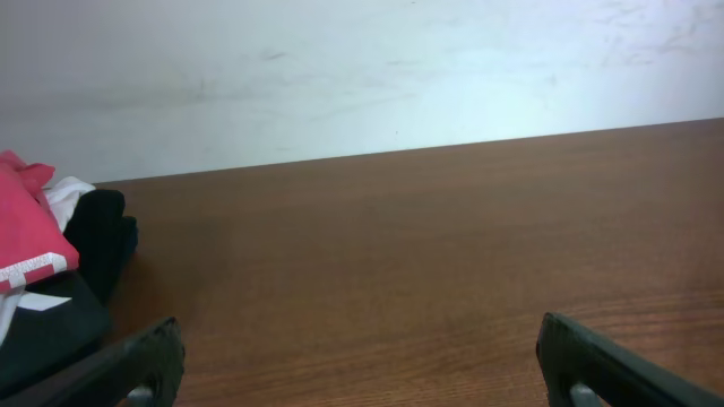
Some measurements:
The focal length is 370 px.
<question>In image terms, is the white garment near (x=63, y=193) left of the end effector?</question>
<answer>Yes</answer>
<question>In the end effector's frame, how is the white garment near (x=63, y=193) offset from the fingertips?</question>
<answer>284 mm left, then 71 mm down, then 242 mm forward</answer>
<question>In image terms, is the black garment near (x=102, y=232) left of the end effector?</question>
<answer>Yes</answer>
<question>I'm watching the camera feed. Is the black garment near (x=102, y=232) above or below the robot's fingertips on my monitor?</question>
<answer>Above</answer>
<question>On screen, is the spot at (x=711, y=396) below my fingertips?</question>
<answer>Yes</answer>
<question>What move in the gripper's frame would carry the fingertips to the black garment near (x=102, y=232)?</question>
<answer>242 mm left, then 100 mm down, then 221 mm forward</answer>
